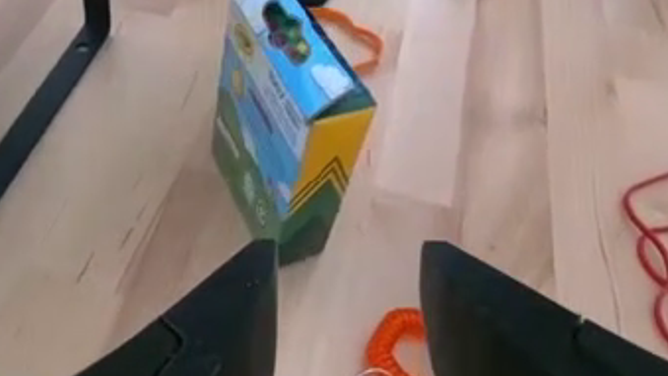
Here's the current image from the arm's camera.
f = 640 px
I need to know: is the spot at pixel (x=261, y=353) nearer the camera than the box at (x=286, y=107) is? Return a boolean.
true
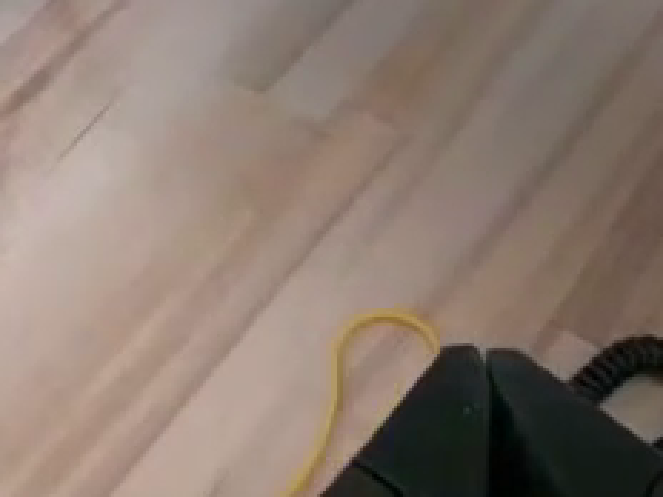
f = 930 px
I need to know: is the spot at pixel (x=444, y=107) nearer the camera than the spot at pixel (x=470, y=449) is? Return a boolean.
false
